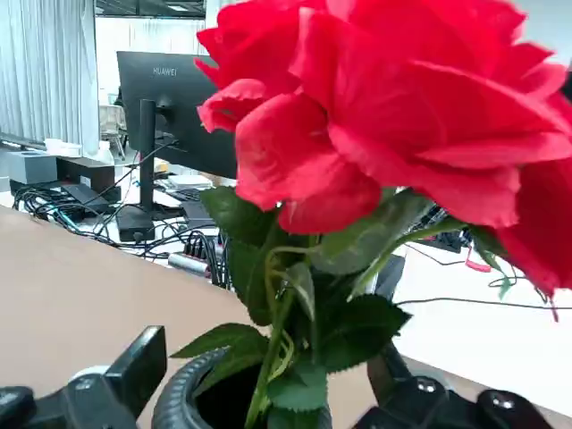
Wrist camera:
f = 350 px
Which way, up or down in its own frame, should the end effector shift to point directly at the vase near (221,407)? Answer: Down
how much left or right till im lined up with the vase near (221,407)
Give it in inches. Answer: Left 1.1 inches
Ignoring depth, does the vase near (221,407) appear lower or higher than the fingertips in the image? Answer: Lower
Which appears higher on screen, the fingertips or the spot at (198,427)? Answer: The fingertips
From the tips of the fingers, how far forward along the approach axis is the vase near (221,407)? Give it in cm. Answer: 2.0 centimetres
